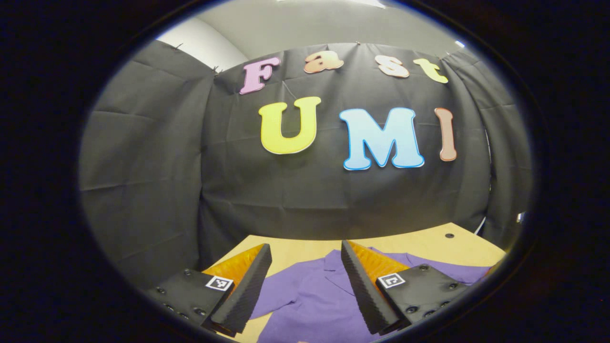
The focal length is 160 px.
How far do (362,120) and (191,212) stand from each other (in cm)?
124.9

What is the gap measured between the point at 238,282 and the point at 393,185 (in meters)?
0.731

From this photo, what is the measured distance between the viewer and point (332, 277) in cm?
37.8

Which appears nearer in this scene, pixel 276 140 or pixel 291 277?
pixel 291 277

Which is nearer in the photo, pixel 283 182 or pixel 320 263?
pixel 320 263

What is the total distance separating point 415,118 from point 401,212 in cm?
55.7

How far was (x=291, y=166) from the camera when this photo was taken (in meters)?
0.760

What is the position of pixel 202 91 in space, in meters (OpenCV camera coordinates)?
(-0.927, -0.866, 0.952)

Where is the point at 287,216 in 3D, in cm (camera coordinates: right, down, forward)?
(-8.7, 24.0, 76.0)

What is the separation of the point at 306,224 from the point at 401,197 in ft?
1.637

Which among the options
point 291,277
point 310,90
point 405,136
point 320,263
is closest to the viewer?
point 291,277

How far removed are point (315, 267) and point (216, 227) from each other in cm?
82.8

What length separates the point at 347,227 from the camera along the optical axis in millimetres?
688

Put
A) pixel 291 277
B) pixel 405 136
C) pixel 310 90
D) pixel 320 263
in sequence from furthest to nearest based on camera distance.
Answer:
pixel 310 90 → pixel 405 136 → pixel 320 263 → pixel 291 277

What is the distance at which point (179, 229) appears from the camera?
68.9 centimetres

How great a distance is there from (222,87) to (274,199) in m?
1.172

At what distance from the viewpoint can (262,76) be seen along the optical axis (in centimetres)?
90.8

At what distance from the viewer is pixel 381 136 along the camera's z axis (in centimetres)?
63.2

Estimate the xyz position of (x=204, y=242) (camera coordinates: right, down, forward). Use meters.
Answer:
(-0.781, 0.593, 0.889)

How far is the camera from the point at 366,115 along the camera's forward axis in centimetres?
65.4

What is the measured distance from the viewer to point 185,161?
83.6 cm

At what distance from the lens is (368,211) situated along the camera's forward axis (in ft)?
2.174

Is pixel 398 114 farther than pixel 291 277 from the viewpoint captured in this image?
Yes
